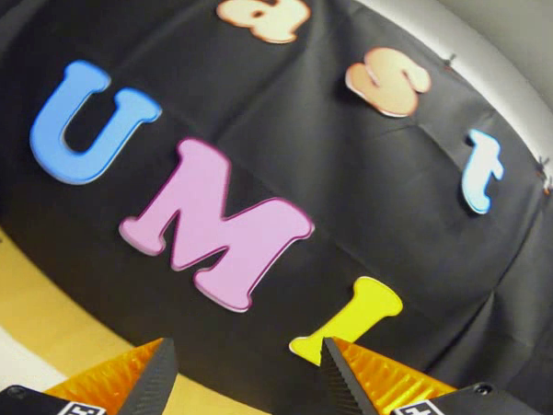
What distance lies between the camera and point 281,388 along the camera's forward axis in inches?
28.27

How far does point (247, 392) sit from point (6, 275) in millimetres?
806

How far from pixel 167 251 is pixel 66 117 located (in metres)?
0.48

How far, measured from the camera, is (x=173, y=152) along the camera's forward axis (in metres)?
0.65

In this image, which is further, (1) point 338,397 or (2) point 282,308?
(2) point 282,308

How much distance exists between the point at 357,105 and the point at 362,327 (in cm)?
65.7

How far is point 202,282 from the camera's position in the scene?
657 mm

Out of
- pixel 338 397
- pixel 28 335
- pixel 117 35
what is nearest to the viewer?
pixel 338 397

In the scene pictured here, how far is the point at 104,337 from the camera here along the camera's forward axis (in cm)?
64.9

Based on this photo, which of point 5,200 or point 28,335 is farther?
point 5,200

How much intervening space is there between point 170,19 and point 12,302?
0.94 metres

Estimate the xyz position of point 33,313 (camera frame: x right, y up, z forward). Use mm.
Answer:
(-603, -303, 508)

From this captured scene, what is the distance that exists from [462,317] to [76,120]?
127.6cm

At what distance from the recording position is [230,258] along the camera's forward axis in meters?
0.66

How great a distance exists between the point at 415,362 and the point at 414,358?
1.8 cm

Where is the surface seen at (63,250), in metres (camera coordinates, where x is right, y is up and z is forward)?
(-0.590, -0.136, 0.658)

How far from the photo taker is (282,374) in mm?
709

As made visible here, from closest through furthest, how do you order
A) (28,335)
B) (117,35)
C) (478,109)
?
(28,335), (117,35), (478,109)

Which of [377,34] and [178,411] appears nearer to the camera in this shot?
[178,411]

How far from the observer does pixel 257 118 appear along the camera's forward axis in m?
0.68

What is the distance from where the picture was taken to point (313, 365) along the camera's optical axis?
0.71m

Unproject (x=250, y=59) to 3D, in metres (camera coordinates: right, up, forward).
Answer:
(-0.059, 0.444, 0.687)

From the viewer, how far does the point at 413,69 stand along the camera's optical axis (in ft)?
2.45
